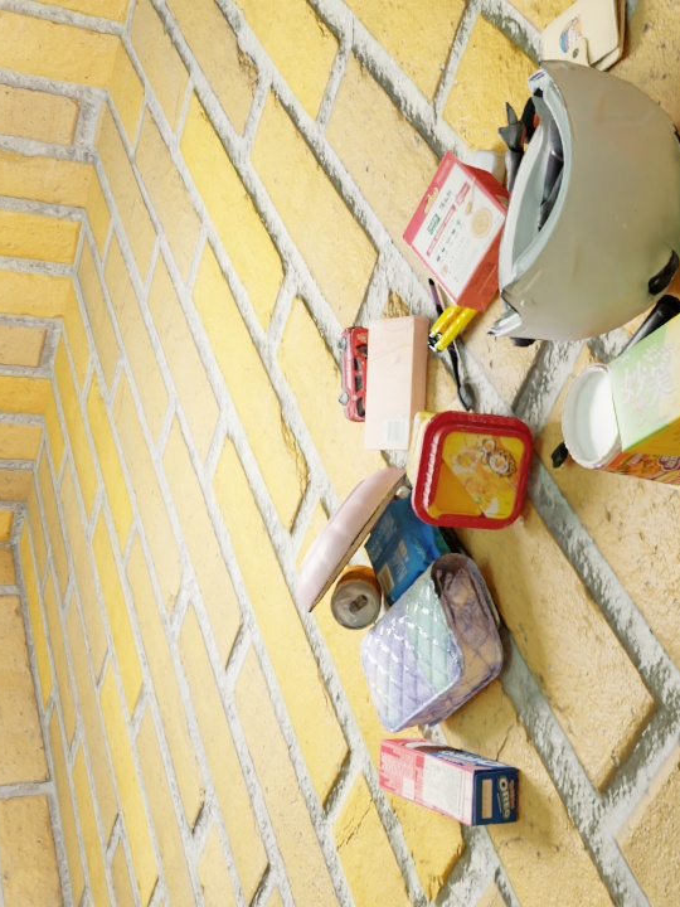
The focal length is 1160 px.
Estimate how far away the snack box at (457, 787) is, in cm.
121.4
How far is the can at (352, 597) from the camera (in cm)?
135.1
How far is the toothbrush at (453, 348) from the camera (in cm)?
129.3
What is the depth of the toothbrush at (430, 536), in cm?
130.4
